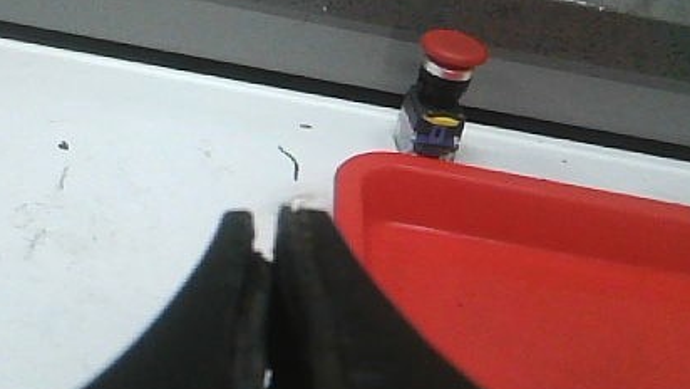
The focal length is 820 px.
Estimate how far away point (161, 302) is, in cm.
35.4
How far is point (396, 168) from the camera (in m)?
0.42
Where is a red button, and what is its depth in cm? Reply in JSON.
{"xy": [454, 51], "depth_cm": 46.2}
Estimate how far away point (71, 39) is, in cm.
55.2
